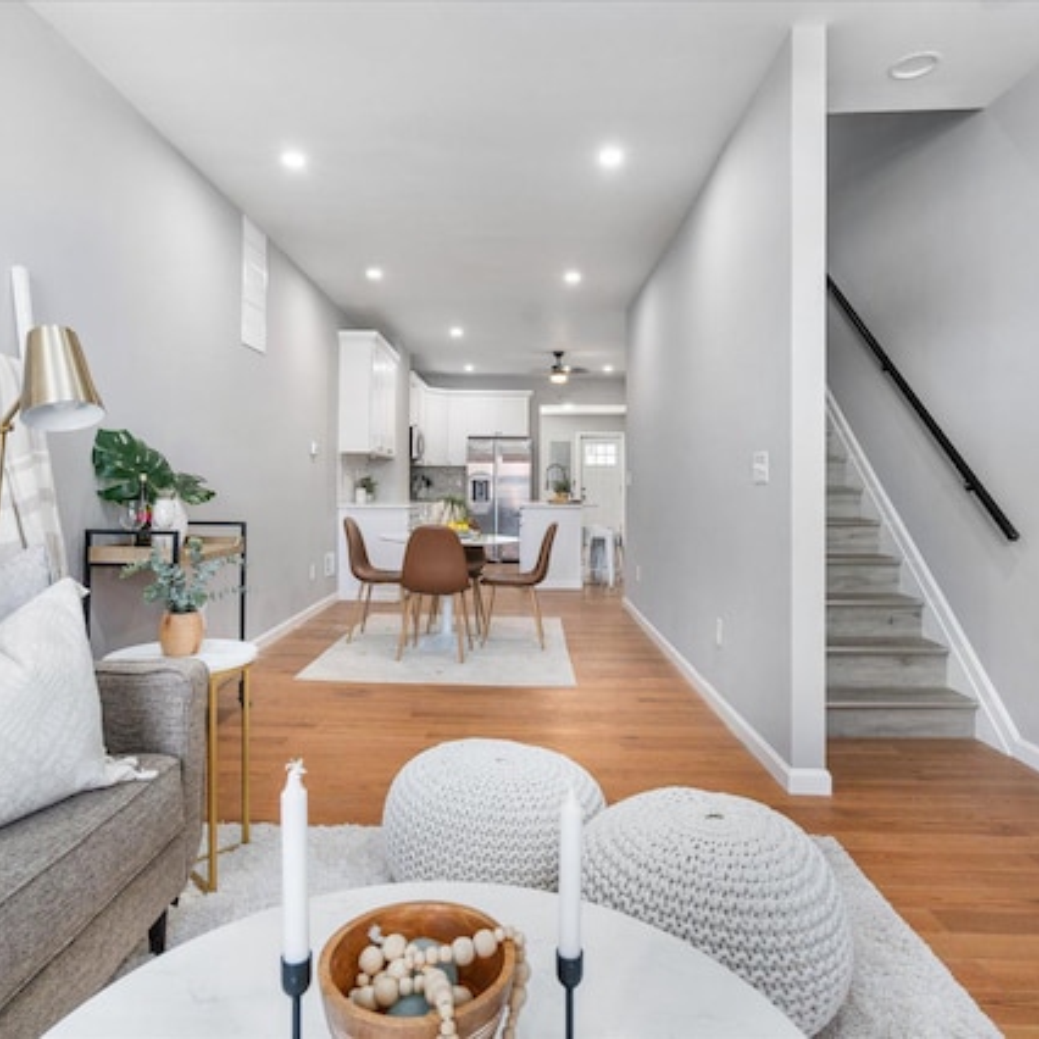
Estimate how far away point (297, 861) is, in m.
0.579
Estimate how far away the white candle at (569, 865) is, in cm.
63.6
